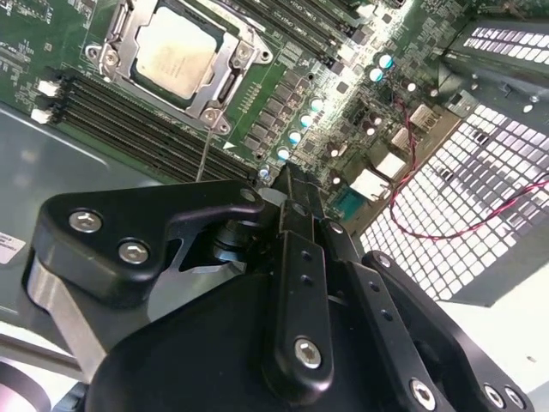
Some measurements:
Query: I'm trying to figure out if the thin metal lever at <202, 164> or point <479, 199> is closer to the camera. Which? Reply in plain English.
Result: Point <479, 199> is closer.
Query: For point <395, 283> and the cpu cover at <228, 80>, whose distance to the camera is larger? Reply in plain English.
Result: The cpu cover at <228, 80>.
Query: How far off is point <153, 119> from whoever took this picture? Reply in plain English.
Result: About 23.3 cm from the camera.
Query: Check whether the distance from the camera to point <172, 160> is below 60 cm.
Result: yep
